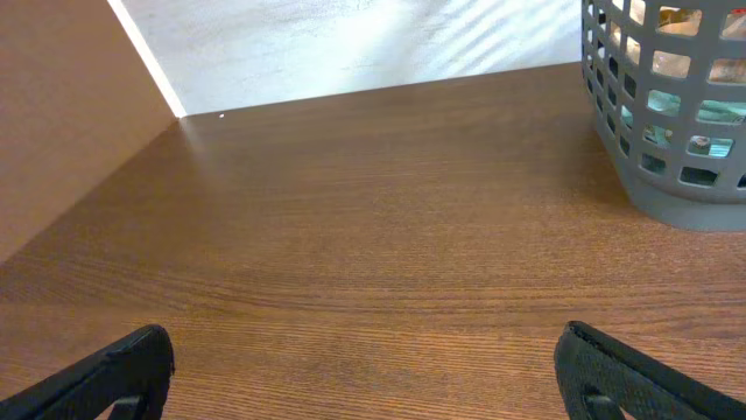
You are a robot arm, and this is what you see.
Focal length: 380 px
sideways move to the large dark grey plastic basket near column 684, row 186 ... 19.8 cm right
